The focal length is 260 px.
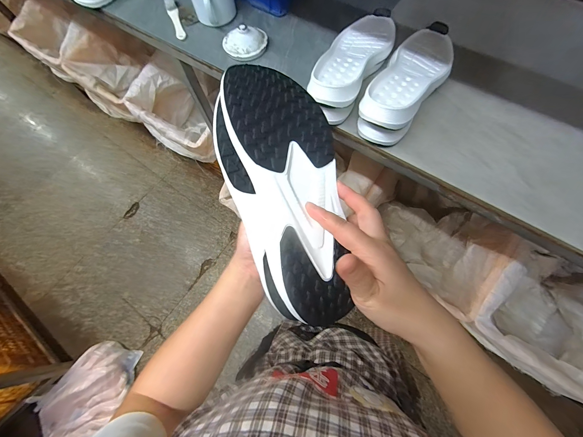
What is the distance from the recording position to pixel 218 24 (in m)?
0.645

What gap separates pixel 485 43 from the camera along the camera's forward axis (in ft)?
1.943

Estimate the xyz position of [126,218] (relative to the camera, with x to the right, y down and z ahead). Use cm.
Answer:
(-98.7, 0.1, 156.3)

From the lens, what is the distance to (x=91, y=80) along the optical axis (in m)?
1.225

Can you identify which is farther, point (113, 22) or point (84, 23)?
point (84, 23)

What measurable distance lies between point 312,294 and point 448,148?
1.395ft

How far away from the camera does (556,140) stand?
48.3 cm

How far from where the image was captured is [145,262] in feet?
4.897

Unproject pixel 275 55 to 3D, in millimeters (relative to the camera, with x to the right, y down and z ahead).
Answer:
(-38, -377, 605)

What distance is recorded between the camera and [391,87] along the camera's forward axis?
0.466 meters

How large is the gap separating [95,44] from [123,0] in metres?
0.851

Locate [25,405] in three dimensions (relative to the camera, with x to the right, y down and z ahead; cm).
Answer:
(-118.9, 83.6, 116.9)

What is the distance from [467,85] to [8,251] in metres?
2.369

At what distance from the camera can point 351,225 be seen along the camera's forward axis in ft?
0.770

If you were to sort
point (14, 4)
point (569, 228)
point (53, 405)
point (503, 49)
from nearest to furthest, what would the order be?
1. point (569, 228)
2. point (503, 49)
3. point (53, 405)
4. point (14, 4)

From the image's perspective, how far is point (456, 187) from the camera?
46.2cm

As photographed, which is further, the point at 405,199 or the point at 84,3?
the point at 405,199

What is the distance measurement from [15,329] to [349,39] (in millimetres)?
1800

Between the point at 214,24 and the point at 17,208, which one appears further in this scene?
the point at 17,208

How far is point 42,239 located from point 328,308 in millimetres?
2010

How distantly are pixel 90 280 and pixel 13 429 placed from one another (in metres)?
0.662

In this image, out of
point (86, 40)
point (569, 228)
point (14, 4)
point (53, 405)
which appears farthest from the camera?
point (14, 4)

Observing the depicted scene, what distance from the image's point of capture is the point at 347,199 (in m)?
0.262
